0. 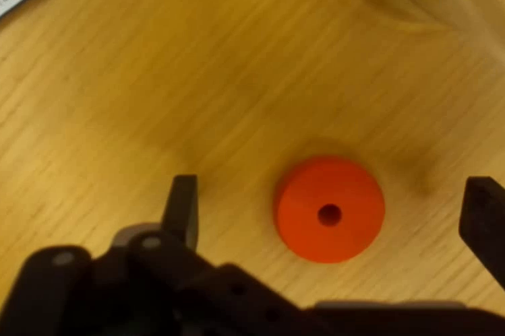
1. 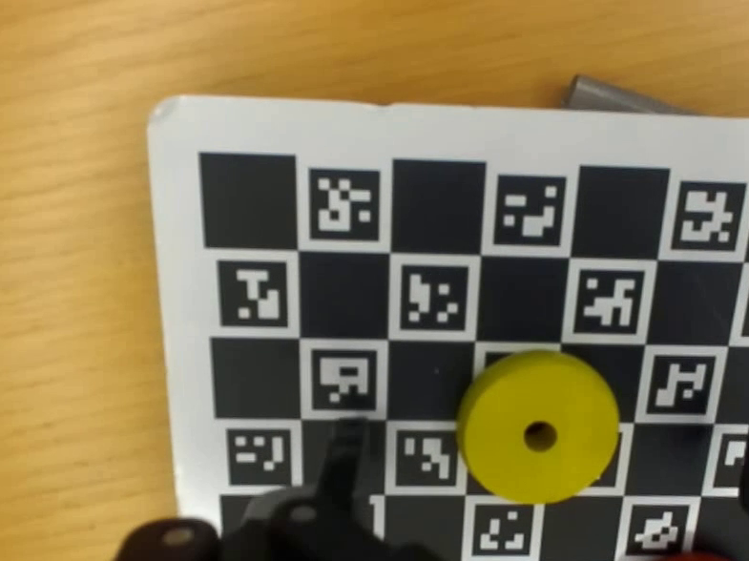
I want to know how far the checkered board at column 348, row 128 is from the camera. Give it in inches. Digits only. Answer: 5.7
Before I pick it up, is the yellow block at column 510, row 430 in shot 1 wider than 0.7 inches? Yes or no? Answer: Yes
